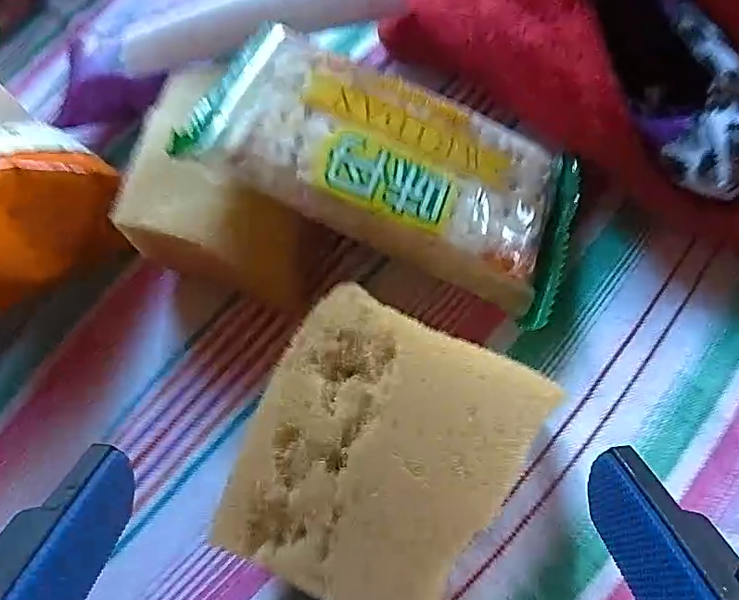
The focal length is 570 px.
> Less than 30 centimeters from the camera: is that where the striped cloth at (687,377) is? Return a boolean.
True
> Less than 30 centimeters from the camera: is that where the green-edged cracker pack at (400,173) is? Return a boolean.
True
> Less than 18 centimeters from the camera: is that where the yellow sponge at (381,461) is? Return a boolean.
True
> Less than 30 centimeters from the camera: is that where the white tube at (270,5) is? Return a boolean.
True
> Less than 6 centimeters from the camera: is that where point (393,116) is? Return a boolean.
False
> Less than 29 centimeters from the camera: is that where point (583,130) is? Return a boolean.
True
